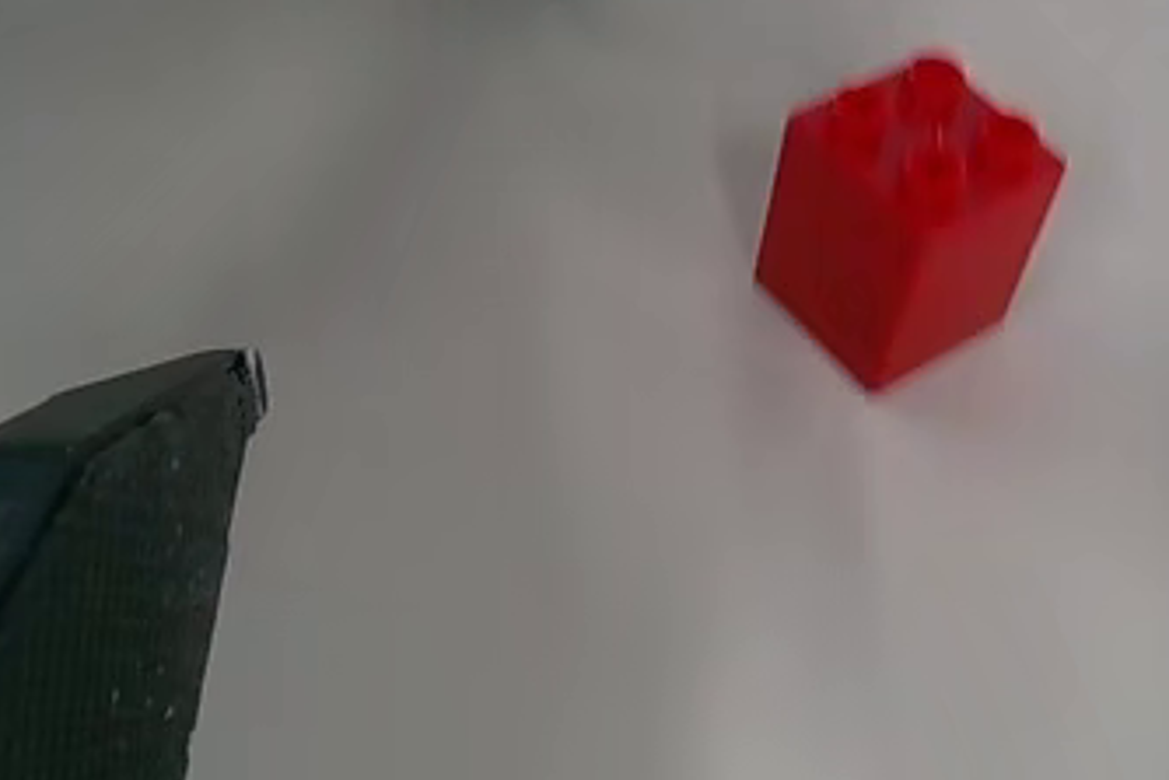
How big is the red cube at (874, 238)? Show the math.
Physical size ~ 4.7 cm
Opposite edges: (797, 316), (1000, 113)
Size in the image = sqrt((1000 - 797)**2 + (316 - 113)**2) = 287 px
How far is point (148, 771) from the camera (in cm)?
8.0
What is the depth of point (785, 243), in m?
0.23
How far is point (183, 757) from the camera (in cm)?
8.5
